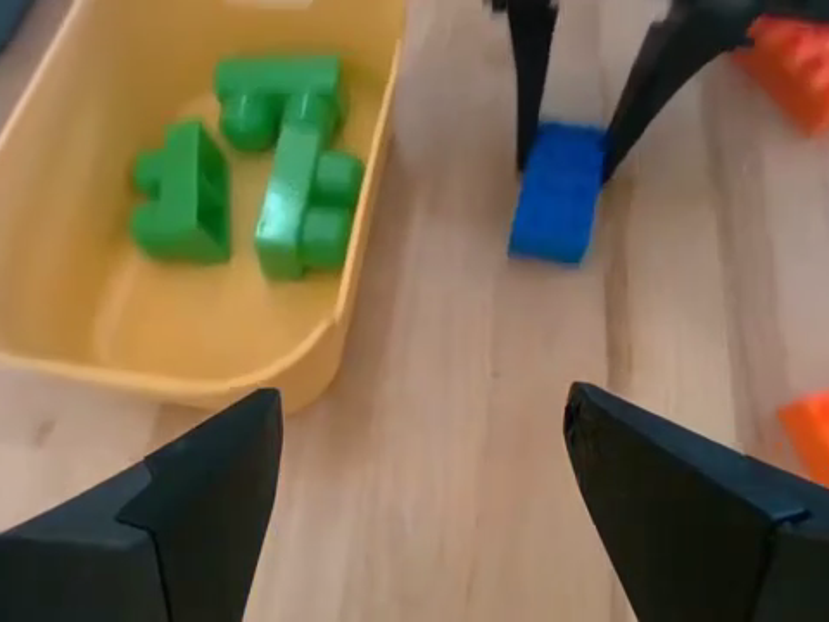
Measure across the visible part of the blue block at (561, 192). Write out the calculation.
Physical size ≈ 3.2 cm
Edges: (523, 185), (596, 199)
Size in pixels = √((596 − 523)² + (199 − 185)²) = 74 px
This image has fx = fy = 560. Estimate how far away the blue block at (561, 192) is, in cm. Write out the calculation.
Distance from the camera = focal length × physical size ÷ size in pixels = 560 × 3.2 ÷ 74 = 24.2 cm
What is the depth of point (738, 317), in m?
0.24
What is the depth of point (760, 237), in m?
0.25
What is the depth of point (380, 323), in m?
0.25
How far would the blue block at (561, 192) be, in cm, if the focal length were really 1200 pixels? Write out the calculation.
Distance from the camera = focal length × physical size ÷ size in pixels = 1200 × 3.2 ÷ 74 = 51.9 cm
